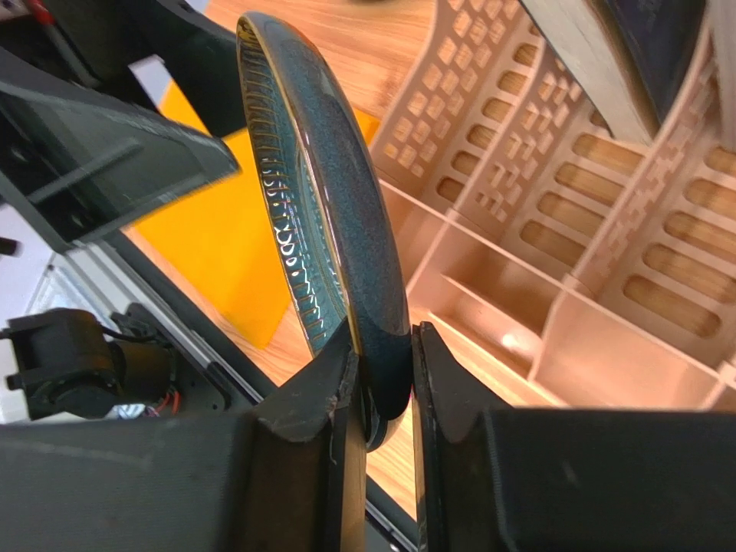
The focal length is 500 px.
Looking at this photo, what's the depth of pixel (557, 156)? Tell me briefly. Answer: Seen from the camera, pixel (557, 156) lies at a depth of 347mm.
Looking at this photo, what's the depth of the plate @ (329, 208)? Tell me briefly. Answer: Seen from the camera, the plate @ (329, 208) lies at a depth of 100mm.
Looking at this photo, what's the depth of pixel (520, 240)? Tell me briefly. Answer: Seen from the camera, pixel (520, 240) lies at a depth of 354mm.
Looking at this photo, what's the depth of pixel (54, 91)? Tell me briefly. Answer: Seen from the camera, pixel (54, 91) lies at a depth of 172mm.
